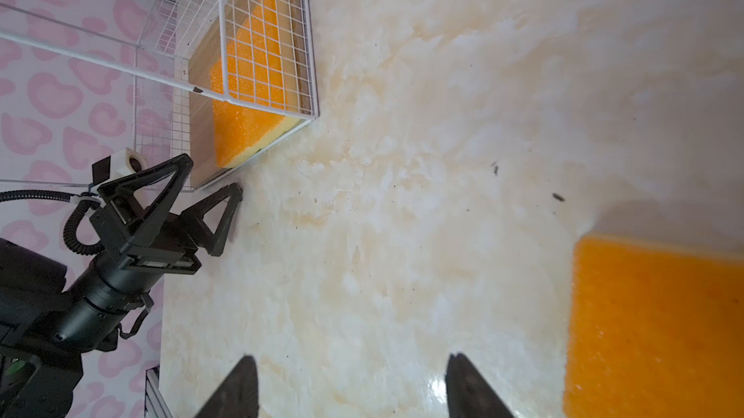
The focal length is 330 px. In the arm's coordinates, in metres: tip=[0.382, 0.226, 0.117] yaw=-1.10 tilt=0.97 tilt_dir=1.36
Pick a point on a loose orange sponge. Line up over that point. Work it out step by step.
Loose orange sponge: at (695, 359)
Going straight down, the gripper lands at: (503, 304)
Gap right in the picture ≈ 0.068 m
Gap up in the picture ≈ -0.001 m
Picture right, in the arm's axes = (cos(yaw), sin(yaw)) = (cos(-1.10), sin(-1.10)) = (0.454, -0.891)
Picture up, in the arm's axes = (-sin(yaw), cos(yaw)) = (0.891, 0.454)
Move = gap right * picture right + gap up * picture up = 0.068 * (0.454, -0.891) + (-0.001) * (0.891, 0.454) = (0.030, -0.061) m
Goal = tip + move = (0.382, 0.226) + (0.030, -0.061) = (0.412, 0.165) m
Distance to move = sqrt(0.030^2 + (-0.061)^2) = 0.068 m
Lined up before the move (within 0.02 m)? 0.068 >= 0.02, so no
